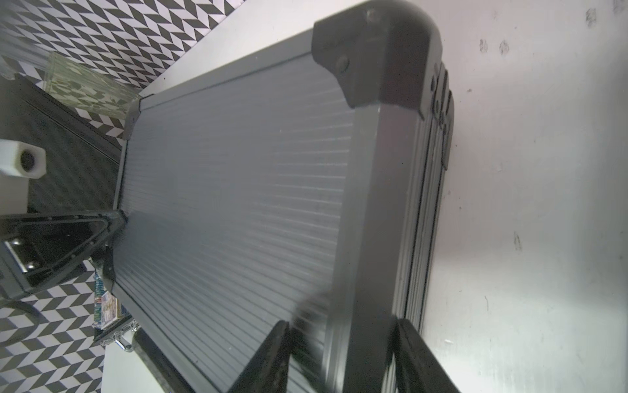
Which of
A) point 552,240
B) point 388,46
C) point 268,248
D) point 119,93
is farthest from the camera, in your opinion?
point 119,93

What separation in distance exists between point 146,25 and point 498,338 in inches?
24.95

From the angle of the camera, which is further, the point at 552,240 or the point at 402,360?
the point at 552,240

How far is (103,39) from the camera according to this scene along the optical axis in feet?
1.426

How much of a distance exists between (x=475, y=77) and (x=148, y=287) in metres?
0.293

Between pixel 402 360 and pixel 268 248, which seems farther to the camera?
pixel 268 248

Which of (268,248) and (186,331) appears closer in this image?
(268,248)

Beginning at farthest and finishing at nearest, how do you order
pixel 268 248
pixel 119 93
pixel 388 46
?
pixel 119 93 → pixel 268 248 → pixel 388 46

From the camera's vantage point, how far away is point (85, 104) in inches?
19.22

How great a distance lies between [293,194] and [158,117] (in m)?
0.187

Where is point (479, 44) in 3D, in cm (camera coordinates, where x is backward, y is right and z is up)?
(-15.8, 11.6, 10.4)

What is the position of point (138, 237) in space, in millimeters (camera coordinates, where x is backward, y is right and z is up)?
(-205, -168, -33)

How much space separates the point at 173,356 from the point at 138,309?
6.8cm

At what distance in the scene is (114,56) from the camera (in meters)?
0.473

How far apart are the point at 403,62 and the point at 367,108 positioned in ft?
0.059

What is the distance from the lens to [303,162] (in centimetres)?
9.5

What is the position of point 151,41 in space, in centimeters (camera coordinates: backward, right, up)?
(-43.7, -33.1, 29.3)

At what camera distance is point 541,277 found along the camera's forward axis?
127 millimetres

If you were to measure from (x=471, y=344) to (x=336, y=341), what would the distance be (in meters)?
0.118

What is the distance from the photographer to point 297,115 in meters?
0.099

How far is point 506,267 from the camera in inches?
5.35

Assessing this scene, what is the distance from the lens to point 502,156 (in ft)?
0.469

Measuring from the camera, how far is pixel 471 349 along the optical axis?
0.141m
